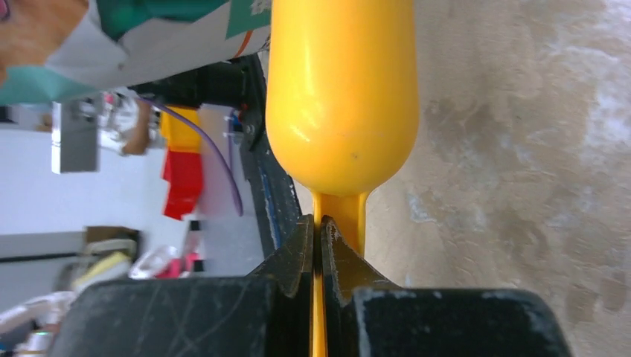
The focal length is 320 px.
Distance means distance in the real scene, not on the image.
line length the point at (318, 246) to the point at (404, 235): 109 millimeters.
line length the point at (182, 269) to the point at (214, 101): 696 millimeters.
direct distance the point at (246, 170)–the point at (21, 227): 2651 millimeters.
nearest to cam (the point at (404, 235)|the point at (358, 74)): The point at (358, 74).
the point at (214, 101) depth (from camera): 460 millimeters.
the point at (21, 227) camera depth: 2220 millimeters.
